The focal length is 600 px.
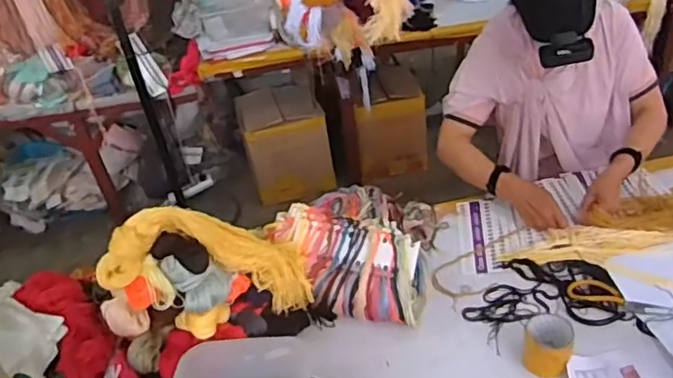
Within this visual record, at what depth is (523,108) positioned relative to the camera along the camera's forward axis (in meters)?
1.373

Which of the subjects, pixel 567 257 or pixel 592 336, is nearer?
pixel 592 336

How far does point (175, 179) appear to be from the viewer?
8.231 ft

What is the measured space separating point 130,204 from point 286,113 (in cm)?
75.6

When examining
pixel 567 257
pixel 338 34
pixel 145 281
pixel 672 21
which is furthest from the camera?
pixel 672 21

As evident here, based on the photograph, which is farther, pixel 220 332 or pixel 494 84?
pixel 494 84

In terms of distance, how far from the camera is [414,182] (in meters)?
2.657

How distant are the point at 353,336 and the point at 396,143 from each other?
1.580 m

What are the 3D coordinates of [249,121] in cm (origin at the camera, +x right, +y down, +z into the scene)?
(-35.0, -27.6, 254.4)

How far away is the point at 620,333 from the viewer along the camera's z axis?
3.423ft

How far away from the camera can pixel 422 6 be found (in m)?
2.457

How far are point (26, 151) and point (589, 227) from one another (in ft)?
7.674

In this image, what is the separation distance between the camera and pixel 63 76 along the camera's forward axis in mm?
2299

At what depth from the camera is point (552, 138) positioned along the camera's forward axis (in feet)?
4.690

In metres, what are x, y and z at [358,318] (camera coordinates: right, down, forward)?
(0.043, 0.246, 1.117)

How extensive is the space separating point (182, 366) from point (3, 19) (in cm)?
195.4

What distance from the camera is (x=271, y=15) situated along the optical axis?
2287 millimetres

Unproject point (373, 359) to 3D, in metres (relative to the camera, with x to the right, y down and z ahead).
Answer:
(0.069, 0.308, 1.056)

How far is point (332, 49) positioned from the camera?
222.9 cm

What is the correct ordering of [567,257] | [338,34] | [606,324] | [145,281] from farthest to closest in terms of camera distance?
[338,34] > [567,257] > [606,324] > [145,281]

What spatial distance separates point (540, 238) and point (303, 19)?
136.3 cm

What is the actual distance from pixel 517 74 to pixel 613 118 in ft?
0.902
